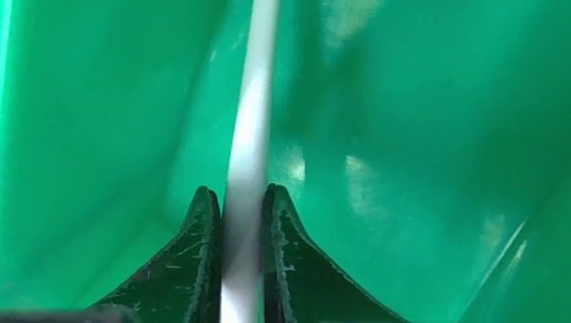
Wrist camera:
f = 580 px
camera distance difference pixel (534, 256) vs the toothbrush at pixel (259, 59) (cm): 2
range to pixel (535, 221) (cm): 15
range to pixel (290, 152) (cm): 17
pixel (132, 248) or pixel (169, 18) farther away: pixel (132, 248)
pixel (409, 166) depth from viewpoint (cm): 16
